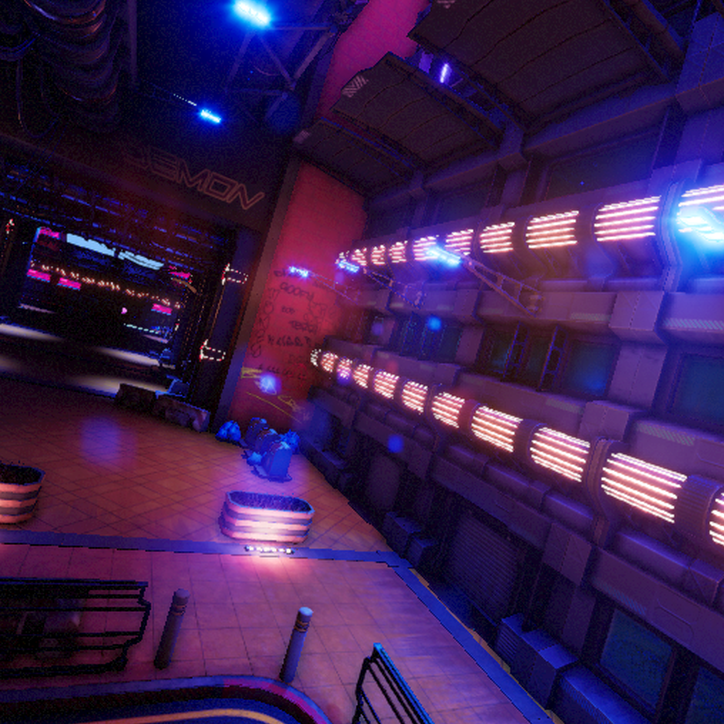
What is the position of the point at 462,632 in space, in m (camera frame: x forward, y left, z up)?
(9.90, -2.15, -5.75)

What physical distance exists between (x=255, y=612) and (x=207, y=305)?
23725 mm

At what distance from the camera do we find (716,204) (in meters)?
7.21

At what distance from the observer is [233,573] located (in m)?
9.62

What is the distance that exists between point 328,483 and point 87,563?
9.72 meters

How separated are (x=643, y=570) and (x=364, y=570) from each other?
6.20 meters

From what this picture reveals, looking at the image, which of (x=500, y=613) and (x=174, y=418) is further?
(x=174, y=418)

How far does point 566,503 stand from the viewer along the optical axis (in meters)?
9.24

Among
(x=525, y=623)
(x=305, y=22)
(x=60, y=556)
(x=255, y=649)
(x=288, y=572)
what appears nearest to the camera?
(x=255, y=649)

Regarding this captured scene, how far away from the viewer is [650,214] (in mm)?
8149

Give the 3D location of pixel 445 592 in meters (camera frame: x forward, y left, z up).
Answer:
(11.45, -2.07, -5.68)

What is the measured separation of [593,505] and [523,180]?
896 cm

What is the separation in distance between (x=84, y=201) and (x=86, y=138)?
4.38 m

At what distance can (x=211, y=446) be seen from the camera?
58.5 ft

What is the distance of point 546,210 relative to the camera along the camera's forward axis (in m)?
11.2

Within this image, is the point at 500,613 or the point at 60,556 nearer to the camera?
the point at 60,556

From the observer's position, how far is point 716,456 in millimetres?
6928

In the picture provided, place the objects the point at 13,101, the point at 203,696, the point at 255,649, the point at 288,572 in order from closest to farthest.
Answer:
the point at 203,696 < the point at 255,649 < the point at 288,572 < the point at 13,101

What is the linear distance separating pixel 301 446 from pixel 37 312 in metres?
38.6

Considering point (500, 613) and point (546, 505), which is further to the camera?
point (500, 613)

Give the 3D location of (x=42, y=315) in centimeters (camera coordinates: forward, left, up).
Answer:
(4356, 3055, 448)

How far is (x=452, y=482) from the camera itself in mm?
11806

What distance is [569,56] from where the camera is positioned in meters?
9.75
